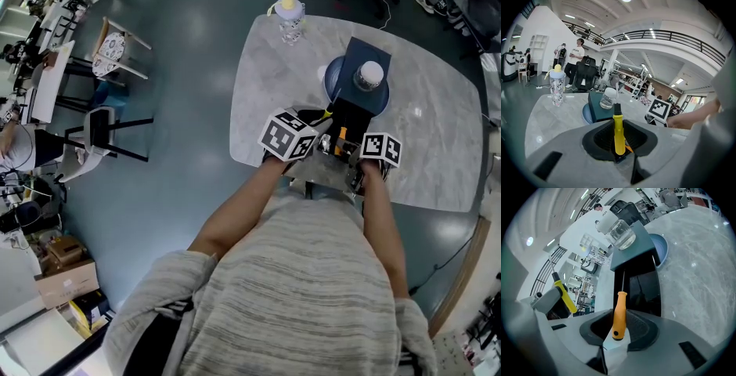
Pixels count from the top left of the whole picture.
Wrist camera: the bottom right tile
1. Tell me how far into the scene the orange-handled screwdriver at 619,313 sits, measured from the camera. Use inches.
Approx. 3.8 inches.
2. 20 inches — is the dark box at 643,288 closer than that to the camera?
Yes.
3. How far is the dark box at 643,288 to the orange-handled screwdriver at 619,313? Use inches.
Approx. 5.1 inches.
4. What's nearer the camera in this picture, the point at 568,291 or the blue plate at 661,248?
The blue plate at 661,248.
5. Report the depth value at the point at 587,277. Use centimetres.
Approx. 399.0 centimetres.
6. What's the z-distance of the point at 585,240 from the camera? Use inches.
Approx. 108.9 inches.
